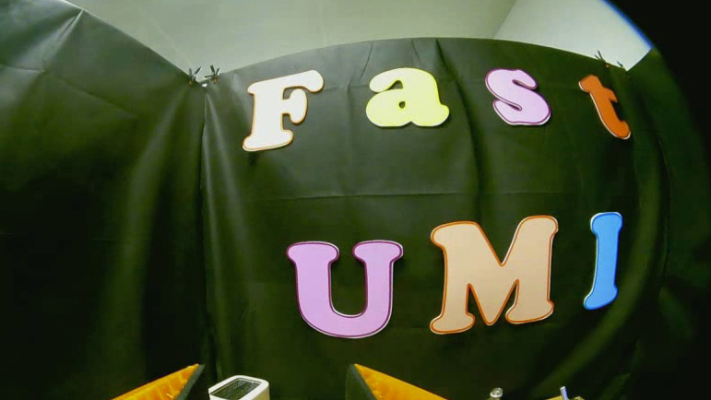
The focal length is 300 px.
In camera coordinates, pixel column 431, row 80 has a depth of 0.85 metres.
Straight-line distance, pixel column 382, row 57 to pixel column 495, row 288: 0.86 metres.
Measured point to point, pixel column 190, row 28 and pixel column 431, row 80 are 1.72 metres apart.
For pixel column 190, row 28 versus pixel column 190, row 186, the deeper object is pixel column 190, row 28.
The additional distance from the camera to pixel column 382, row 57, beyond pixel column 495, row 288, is 0.26 metres.
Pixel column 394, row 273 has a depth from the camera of 0.73 metres.
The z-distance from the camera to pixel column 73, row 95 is 0.44 metres.
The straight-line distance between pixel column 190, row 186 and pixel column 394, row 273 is 0.71 metres.
